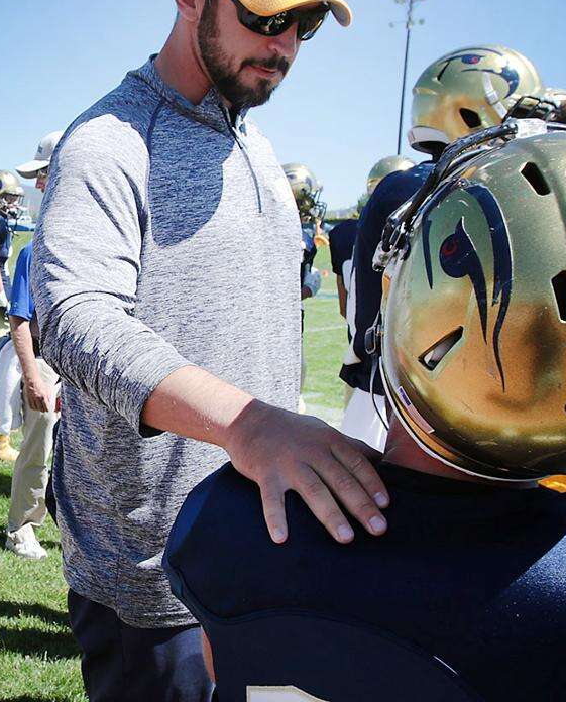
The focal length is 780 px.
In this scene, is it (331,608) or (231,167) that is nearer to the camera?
(331,608)

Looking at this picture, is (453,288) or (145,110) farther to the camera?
(145,110)

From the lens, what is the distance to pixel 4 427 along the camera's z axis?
7.48m

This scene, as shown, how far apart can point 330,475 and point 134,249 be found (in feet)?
2.82

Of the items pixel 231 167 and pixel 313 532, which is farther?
pixel 231 167

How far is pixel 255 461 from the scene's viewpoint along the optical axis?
3.79 ft

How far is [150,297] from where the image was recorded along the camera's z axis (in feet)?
5.96

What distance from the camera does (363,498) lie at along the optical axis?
1.05 m

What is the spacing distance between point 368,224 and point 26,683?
2.75 m

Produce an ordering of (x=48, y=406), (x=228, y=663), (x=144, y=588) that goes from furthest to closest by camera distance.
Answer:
(x=48, y=406), (x=144, y=588), (x=228, y=663)

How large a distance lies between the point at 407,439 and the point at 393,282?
253 millimetres

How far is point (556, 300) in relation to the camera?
97 cm

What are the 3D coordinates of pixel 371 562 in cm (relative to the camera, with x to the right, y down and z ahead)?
(12, 28, 103)

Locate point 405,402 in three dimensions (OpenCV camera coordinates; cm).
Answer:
(18, 8, 116)

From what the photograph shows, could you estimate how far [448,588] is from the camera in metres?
0.98

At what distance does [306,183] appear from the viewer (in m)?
10.0

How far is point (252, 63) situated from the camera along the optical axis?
1.97m

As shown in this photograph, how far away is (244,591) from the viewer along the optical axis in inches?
43.6

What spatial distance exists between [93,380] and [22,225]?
5493 cm

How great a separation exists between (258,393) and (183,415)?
0.76m

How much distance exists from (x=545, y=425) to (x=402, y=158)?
9.34 m

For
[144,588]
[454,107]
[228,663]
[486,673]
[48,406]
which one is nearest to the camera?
[486,673]

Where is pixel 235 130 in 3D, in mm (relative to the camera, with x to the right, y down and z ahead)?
(-130, -605, 2133)
